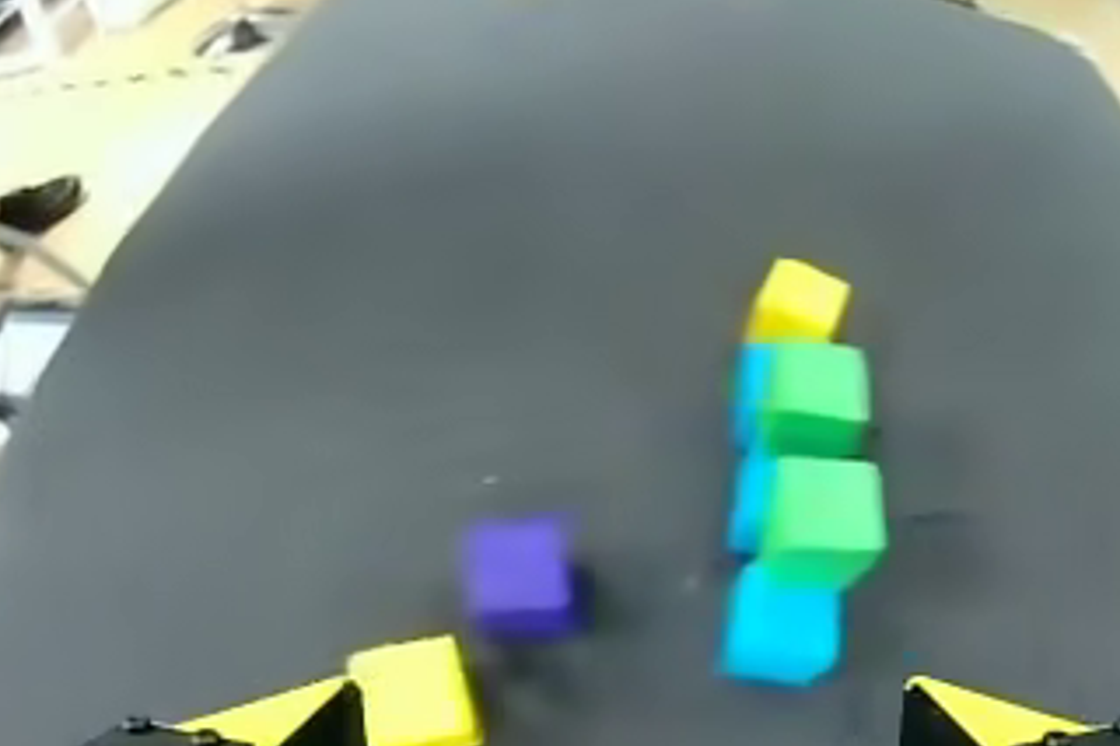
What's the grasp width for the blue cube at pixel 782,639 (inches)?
1.3 inches or so.
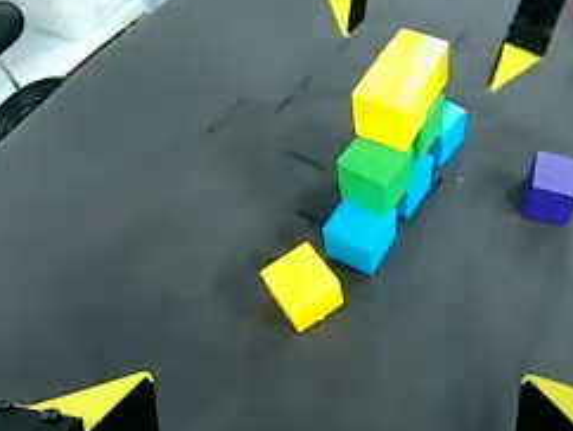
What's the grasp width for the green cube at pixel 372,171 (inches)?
1.4 inches or so.
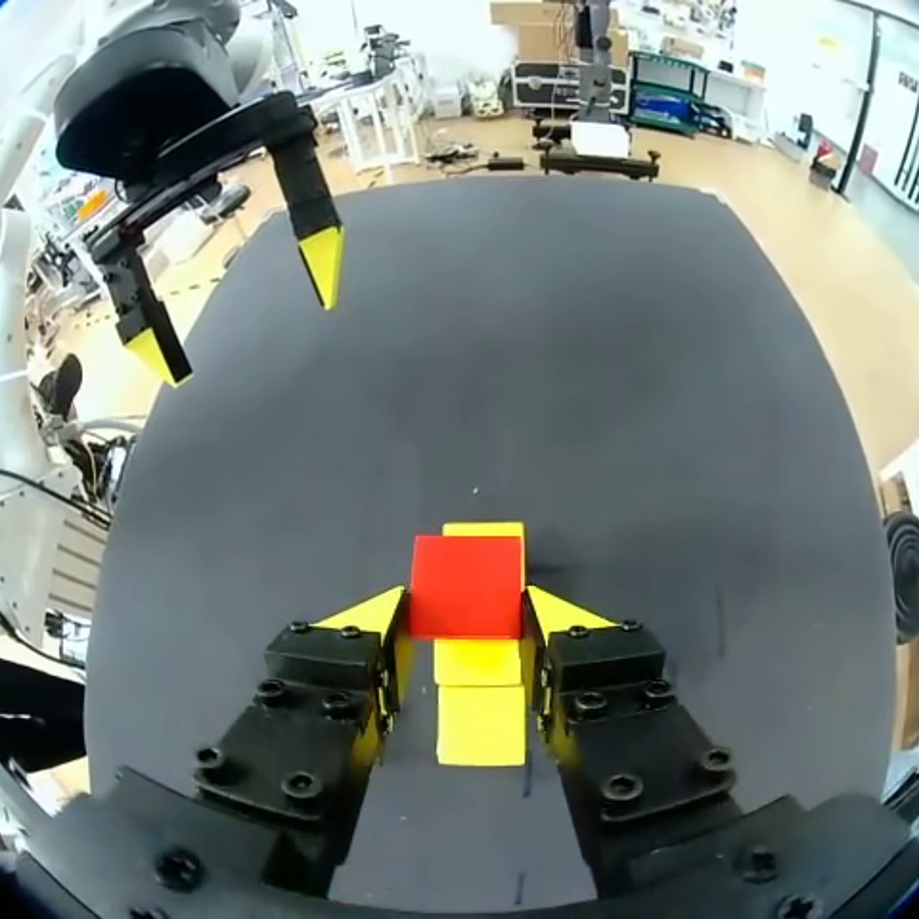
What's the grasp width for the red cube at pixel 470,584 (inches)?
1.3 inches or so.
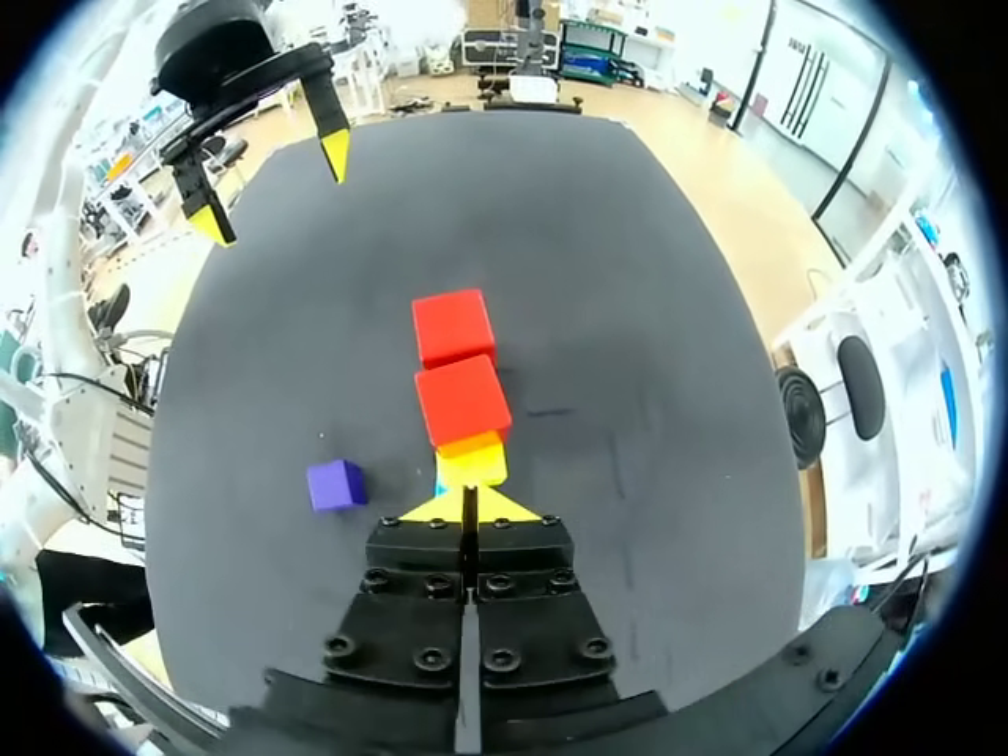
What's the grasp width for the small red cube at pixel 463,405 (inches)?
1.2 inches or so.
